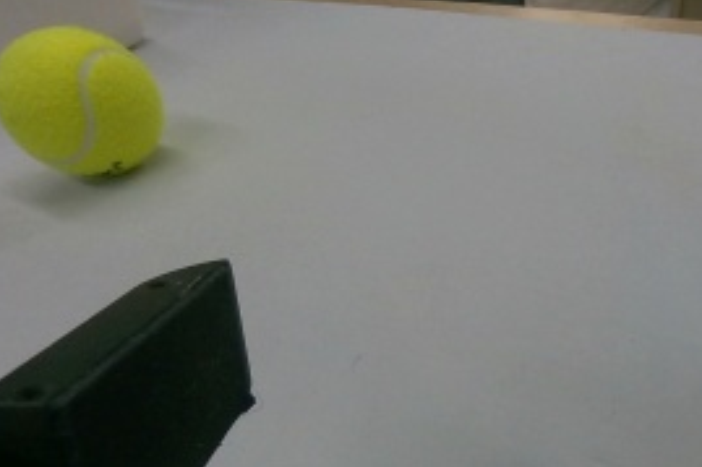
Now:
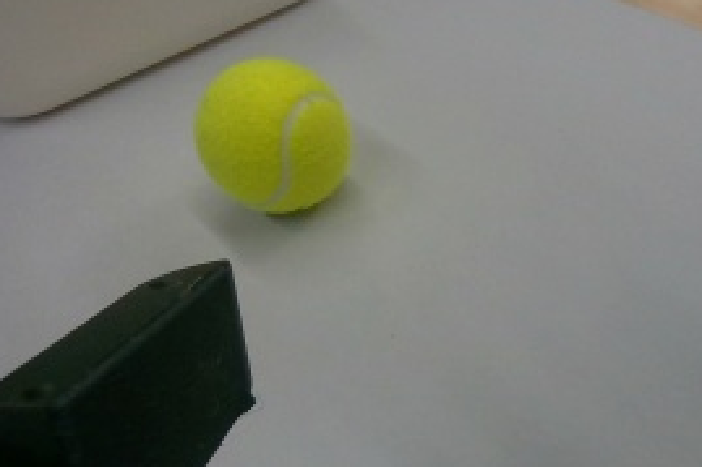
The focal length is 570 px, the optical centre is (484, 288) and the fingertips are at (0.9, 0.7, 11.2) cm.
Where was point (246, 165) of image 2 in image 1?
[45, 112]
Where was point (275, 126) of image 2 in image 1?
[70, 71]
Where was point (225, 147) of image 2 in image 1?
[21, 97]
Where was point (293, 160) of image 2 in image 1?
[95, 104]
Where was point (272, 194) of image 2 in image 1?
[79, 142]
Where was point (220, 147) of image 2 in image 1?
[16, 99]
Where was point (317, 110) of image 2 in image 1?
[113, 60]
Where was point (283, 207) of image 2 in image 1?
[95, 163]
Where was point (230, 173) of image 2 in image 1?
[31, 125]
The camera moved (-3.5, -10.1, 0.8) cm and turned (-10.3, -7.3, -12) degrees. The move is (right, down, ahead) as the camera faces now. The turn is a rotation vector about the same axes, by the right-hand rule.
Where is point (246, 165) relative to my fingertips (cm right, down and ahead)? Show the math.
Match in image 1: (45, 112)
Lens distortion: small
Without the rotation = (45, 112) rotated by (10.3, 7.3, 12) degrees = (174, -70)
Parallax in y = -70 − 165 = -235 px
Pixels from centre = -70 − 288 = -358 px
Depth = (focal length × move down − pixels from centre × move ahead) ÷ parallax = (570 × (-10.1) − (-358) × 0.8) ÷ (-235) = (-5757 − (-286.4)) ÷ (-235) = -5470.6 ÷ (-235) = 23.3 cm
Right of the camera = (x − centre x) × depth ÷ focal length = (246 − 484) × 23.3 ÷ 570 = -9.7 cm
Down from the camera = (y − centre y) × depth ÷ focal length = (165 − 288) × 23.3 ÷ 570 = -5.0 cm
Offset = (right, down, depth) − fingertips = (-9.7, -5.0, 23.3) − (0.9, 0.7, 11.2) = (-10.6, -5.7, 12.1) cm
Would the fingertips close on that exact spot? no
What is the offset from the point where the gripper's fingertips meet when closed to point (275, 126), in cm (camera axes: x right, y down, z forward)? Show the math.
Match in image 1: (70, 71)
Lens distortion: small
Without the rotation = (70, 71) rotated by (10.3, 7.3, 12) degrees = (201, -112)
Parallax in y = -112 − 126 = -238 px
Pixels from centre = -112 − 288 = -400 px
Depth = (focal length × move down − pixels from centre × move ahead) ÷ parallax = (570 × (-10.1) − (-400) × 0.8) ÷ (-238) = (-5757 − (-320)) ÷ (-238) = -5437 ÷ (-238) = 22.8 cm
Right of the camera = (x − centre x) × depth ÷ focal length = (275 − 484) × 22.8 ÷ 570 = -8.4 cm
Down from the camera = (y − centre y) × depth ÷ focal length = (126 − 288) × 22.8 ÷ 570 = -6.5 cm
Offset = (right, down, depth) − fingertips = (-8.4, -6.5, 22.8) − (0.9, 0.7, 11.2) = (-9.3, -7.2, 11.6) cm
Would the fingertips close on that exact spot? no
